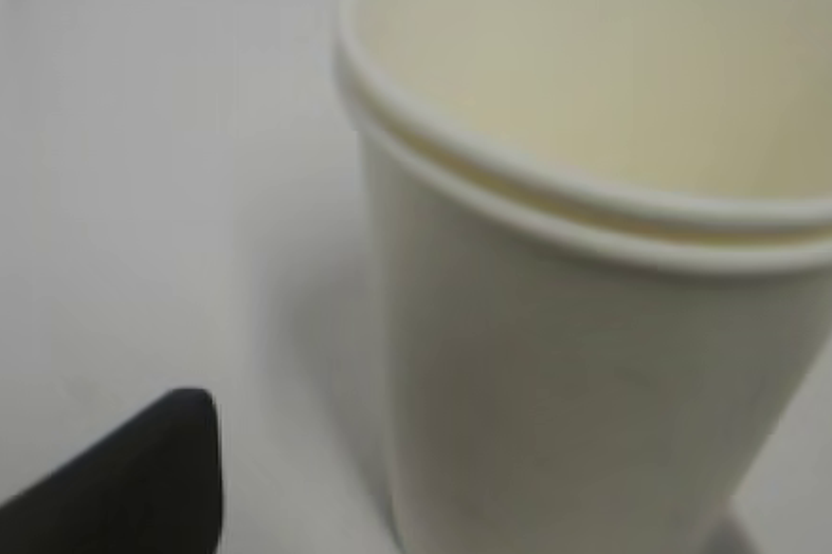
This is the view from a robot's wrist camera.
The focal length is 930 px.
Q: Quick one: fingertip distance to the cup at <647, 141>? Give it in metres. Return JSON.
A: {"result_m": 0.050}
